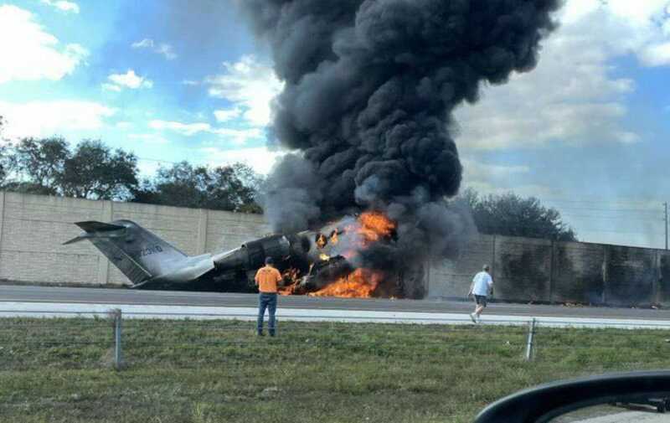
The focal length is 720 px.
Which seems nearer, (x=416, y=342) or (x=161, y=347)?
(x=161, y=347)

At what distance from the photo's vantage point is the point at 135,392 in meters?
7.95

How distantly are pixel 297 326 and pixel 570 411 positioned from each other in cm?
1283

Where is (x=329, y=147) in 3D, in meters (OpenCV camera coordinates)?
(-0.29, -3.40, 37.81)

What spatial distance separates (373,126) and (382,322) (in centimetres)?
2004

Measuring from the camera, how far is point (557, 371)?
1112cm

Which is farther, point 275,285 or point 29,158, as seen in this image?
point 29,158

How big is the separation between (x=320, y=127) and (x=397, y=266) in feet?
27.0

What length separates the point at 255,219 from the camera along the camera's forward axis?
41250mm

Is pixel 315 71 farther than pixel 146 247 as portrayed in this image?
Yes

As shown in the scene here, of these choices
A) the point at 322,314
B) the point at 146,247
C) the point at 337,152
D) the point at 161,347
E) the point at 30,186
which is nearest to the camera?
the point at 161,347

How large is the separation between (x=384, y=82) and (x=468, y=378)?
28.3 metres

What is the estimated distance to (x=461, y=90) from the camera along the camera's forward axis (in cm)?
3594

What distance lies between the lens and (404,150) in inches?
1357

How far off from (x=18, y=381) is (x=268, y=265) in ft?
19.9

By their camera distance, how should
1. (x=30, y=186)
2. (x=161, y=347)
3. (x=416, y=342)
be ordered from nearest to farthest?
(x=161, y=347) → (x=416, y=342) → (x=30, y=186)

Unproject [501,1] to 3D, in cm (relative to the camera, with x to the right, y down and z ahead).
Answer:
(811, -1026, 3503)

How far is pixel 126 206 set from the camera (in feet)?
125

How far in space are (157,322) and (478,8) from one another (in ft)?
87.1

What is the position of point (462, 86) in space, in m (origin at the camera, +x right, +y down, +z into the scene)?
(6.39, -6.24, 35.91)

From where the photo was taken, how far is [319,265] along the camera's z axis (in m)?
33.6

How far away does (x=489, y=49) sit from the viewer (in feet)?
117

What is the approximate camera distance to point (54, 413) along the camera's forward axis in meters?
6.87
